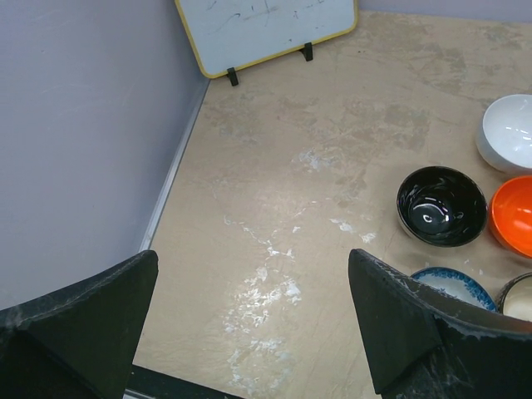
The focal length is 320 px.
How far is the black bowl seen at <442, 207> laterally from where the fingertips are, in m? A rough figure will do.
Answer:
right by 0.25 m
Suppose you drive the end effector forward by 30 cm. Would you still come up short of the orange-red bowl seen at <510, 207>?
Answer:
no
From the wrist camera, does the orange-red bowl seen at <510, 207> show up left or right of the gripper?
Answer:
right
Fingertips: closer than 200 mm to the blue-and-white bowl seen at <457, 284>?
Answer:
no
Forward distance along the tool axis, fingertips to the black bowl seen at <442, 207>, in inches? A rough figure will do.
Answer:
9 in
